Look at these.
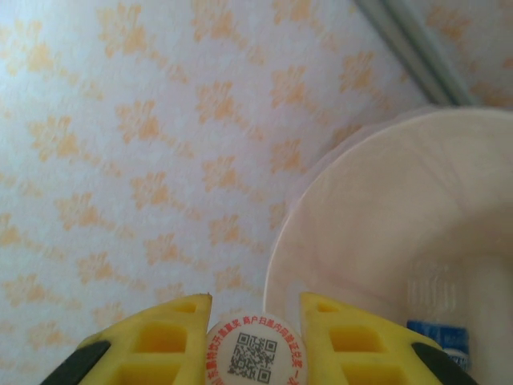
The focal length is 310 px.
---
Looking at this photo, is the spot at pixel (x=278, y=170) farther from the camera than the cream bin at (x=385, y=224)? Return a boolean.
true
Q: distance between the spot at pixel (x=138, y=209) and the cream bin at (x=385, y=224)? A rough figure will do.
about 0.31 m
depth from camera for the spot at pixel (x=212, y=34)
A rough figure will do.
about 0.34 m
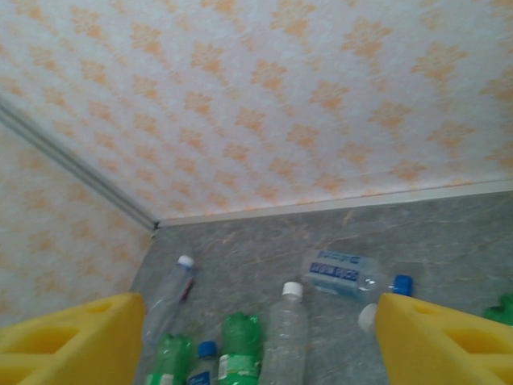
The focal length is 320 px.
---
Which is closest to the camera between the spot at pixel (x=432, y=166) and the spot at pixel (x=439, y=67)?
the spot at pixel (x=439, y=67)
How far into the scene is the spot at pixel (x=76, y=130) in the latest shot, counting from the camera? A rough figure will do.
about 0.69 m
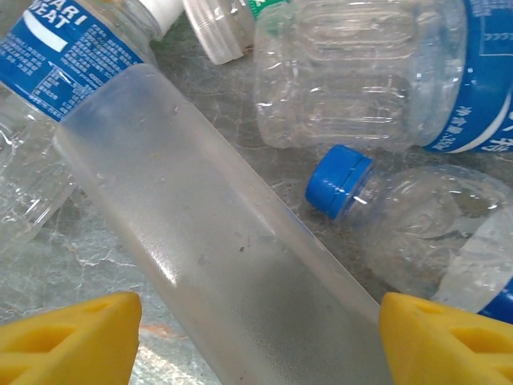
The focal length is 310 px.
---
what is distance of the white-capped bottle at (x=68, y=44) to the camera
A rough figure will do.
about 0.14 m
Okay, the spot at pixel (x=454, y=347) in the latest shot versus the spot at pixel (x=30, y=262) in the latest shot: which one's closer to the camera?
the spot at pixel (x=454, y=347) in the latest shot
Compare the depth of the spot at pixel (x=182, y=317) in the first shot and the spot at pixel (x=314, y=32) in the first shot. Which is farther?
the spot at pixel (x=314, y=32) in the first shot
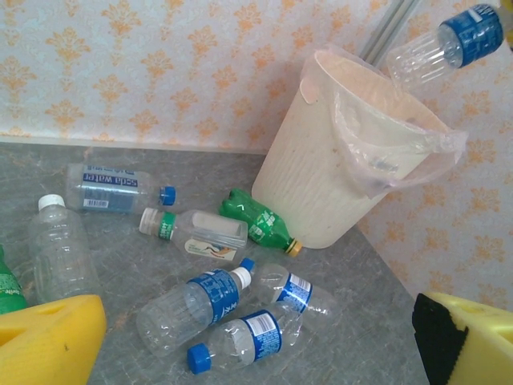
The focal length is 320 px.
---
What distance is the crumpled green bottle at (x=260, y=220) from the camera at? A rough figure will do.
about 0.55 m
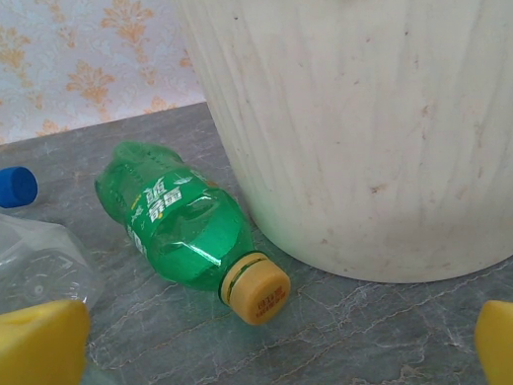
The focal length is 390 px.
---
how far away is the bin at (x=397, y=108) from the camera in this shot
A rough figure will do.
about 0.14 m
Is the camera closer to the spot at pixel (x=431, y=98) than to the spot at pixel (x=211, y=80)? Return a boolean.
true
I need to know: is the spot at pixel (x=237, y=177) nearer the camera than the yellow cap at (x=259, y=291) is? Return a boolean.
false
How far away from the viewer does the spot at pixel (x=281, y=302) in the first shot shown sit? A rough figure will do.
about 0.31 m
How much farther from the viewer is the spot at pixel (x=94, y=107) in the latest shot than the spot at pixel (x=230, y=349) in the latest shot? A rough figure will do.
about 0.29 m
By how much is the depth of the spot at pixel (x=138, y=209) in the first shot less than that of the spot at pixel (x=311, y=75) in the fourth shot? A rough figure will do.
0.08 m
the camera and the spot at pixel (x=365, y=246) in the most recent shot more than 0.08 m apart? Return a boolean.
true
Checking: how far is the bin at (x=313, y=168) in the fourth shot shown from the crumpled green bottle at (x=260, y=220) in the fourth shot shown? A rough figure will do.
about 0.13 m
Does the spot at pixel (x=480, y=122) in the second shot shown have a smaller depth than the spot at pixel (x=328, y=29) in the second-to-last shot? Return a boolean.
true
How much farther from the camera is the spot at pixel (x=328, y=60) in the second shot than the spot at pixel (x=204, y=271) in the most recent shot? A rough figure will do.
0.22 m
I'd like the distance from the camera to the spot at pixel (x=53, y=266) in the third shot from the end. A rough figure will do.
about 0.17 m
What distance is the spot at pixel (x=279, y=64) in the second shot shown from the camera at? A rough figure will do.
about 0.44 m
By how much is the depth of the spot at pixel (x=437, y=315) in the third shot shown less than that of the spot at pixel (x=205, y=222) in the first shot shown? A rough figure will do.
0.38 m
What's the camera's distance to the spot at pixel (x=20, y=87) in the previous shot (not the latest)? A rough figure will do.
about 0.50 m
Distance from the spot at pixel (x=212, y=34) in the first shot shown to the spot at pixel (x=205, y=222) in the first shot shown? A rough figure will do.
about 0.25 m
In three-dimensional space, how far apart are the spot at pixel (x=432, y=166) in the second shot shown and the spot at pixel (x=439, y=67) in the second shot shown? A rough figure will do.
about 0.18 m
